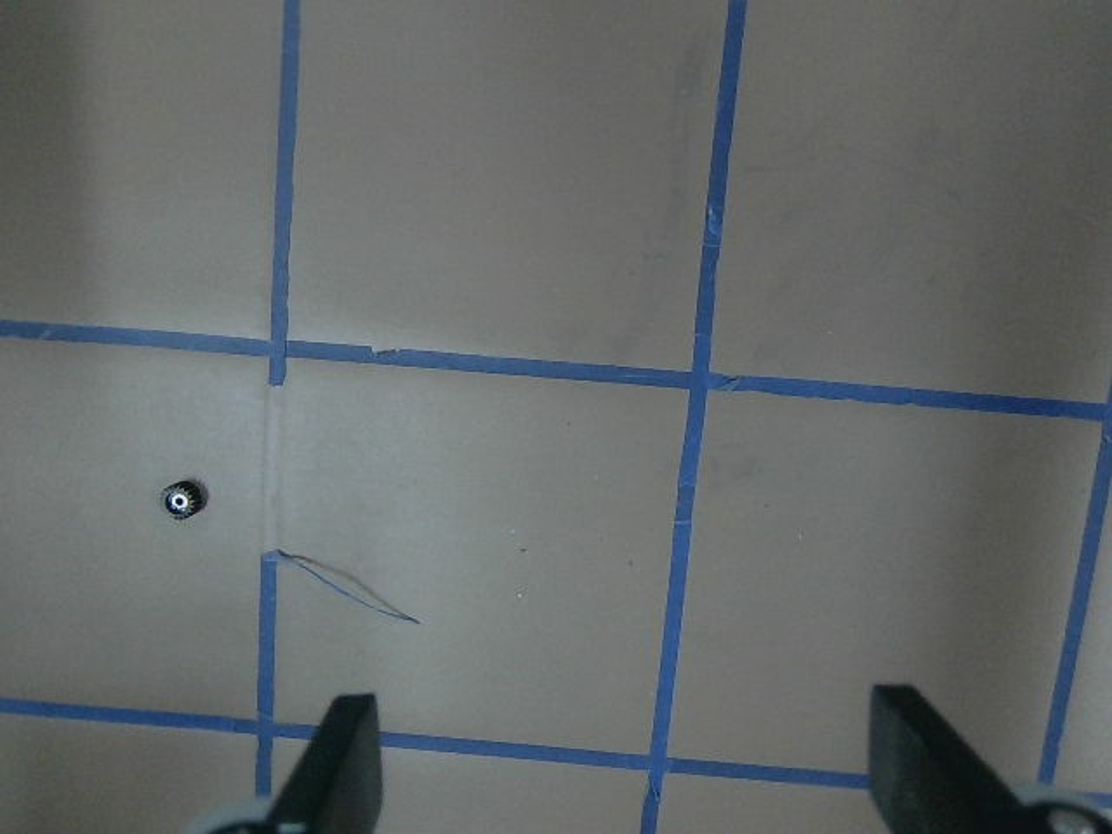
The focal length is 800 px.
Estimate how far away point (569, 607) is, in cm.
48.8
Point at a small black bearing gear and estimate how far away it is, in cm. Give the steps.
Pixel: (183, 499)
Edges: (166, 508), (203, 489)
Apparent span = sqrt((203 - 166)^2 + (508 - 489)^2) = 42 px
Real span: about 2.4 cm
Distance = focal length * real span / apparent span = 800 * 2.4 / 42 = 45.7 cm
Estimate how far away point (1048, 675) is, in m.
0.486
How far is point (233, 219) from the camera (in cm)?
45.9
